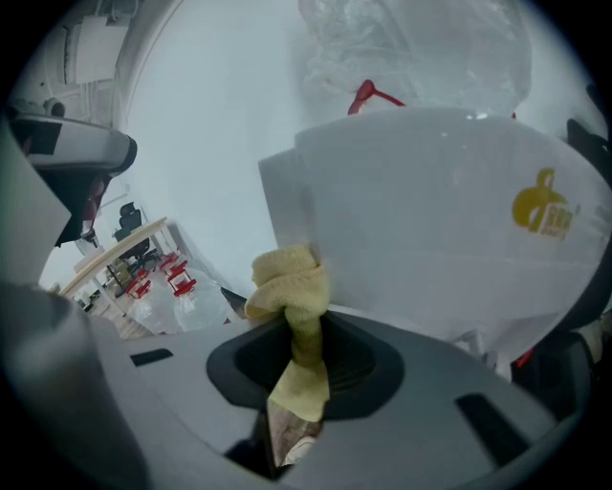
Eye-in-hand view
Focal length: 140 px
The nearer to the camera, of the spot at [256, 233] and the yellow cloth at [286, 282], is the yellow cloth at [286, 282].
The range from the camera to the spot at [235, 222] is 53.6 centimeters.
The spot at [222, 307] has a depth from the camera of 61.6 centimeters.
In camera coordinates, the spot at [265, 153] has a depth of 34.0 centimeters.
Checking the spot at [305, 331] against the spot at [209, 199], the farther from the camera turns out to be the spot at [209, 199].
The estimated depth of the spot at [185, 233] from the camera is 86.9 centimeters.
